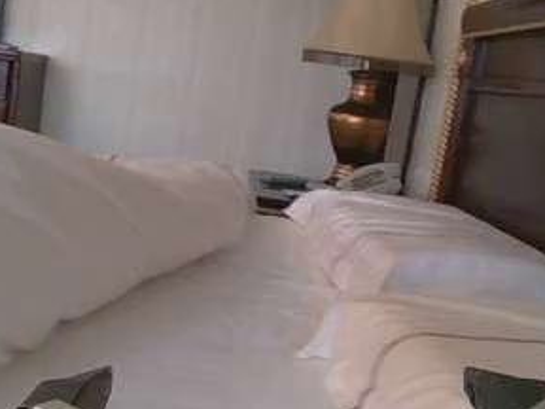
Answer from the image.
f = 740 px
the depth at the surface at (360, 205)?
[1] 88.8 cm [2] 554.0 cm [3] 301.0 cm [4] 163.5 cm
[4]
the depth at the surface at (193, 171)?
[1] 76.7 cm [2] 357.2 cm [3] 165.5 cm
[3]
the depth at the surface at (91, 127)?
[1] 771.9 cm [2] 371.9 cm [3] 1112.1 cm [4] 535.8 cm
[2]
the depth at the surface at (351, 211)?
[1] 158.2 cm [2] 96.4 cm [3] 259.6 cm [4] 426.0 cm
[1]
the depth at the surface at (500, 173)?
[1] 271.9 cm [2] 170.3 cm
[2]
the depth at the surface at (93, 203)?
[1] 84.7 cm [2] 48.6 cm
[1]
